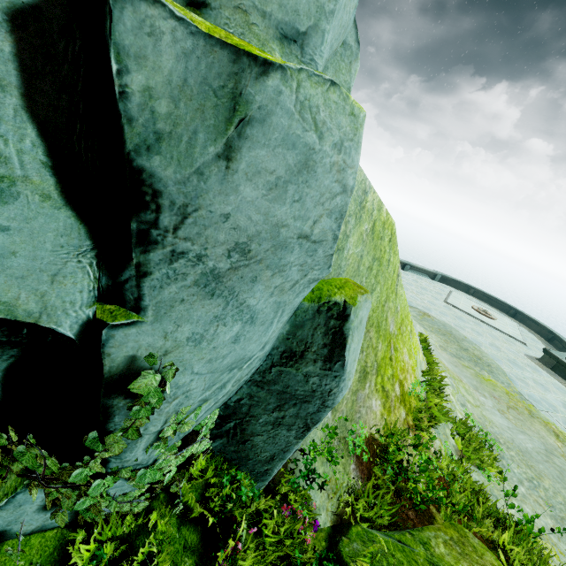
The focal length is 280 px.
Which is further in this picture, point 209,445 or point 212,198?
point 209,445

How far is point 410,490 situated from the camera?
4578mm

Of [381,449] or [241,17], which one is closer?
[241,17]

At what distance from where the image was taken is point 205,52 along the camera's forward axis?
1570 mm

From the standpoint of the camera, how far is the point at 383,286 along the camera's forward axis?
5492mm

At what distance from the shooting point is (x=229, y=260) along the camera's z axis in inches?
81.8

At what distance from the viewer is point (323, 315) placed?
10.2 feet

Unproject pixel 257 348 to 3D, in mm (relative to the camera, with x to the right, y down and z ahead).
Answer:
(-254, 654, 2848)

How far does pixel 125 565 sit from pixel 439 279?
101ft

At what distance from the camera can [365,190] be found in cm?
505

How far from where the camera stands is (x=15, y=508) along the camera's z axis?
7.87ft

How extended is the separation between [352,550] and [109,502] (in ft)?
9.74

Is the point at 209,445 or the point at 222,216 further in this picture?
the point at 209,445

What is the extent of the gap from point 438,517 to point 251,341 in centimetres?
472

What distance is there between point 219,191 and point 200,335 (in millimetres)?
1146

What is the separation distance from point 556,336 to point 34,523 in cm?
3072

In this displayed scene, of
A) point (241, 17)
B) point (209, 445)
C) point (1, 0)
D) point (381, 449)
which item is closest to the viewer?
point (1, 0)

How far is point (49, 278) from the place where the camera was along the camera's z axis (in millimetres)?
1764

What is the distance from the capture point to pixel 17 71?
1.54 metres

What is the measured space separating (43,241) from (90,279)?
1.08 feet

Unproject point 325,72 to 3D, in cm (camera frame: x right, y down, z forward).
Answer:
(49, -240, 322)

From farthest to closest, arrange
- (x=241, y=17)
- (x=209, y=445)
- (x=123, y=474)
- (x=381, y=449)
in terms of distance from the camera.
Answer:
(x=381, y=449) → (x=209, y=445) → (x=123, y=474) → (x=241, y=17)

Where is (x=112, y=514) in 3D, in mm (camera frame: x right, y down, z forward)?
(-1631, 2215, 2711)
